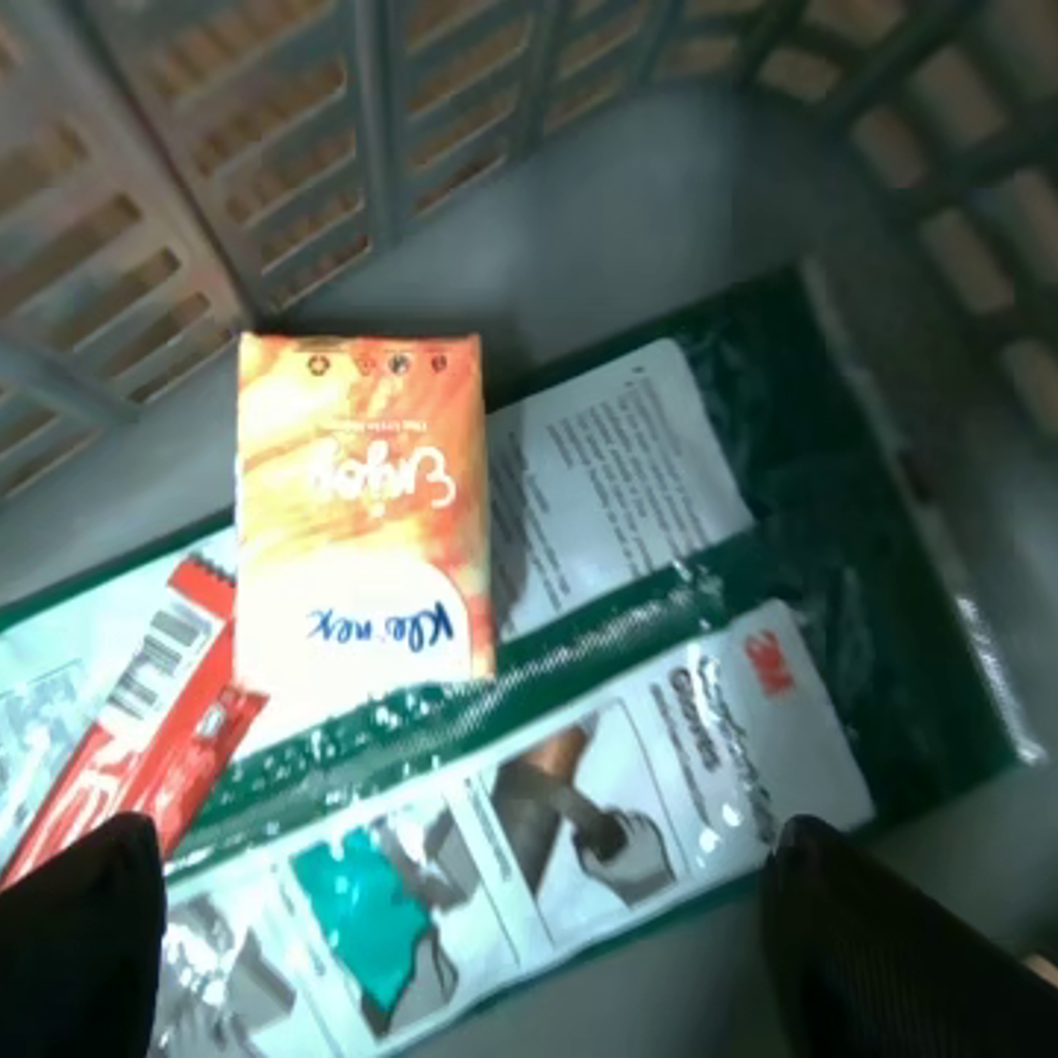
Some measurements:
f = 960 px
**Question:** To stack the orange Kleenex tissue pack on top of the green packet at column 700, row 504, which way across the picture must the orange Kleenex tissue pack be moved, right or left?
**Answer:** Right

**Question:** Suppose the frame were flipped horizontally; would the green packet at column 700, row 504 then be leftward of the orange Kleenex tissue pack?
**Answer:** Yes

